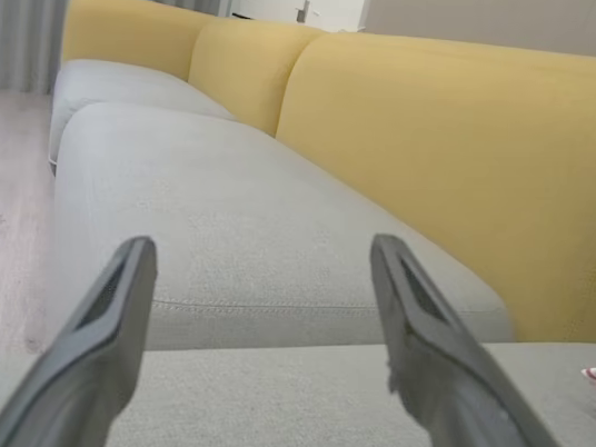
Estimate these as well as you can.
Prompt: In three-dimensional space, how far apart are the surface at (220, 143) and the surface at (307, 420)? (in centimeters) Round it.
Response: Looks like 86 cm.

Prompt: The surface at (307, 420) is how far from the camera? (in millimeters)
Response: Maybe 328 mm.

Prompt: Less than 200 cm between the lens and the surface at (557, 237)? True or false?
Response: true

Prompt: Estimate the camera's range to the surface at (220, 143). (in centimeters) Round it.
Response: I'd estimate 113 cm.

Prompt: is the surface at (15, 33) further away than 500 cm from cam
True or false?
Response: false

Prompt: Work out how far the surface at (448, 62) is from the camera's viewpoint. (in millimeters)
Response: Maybe 1014 mm.

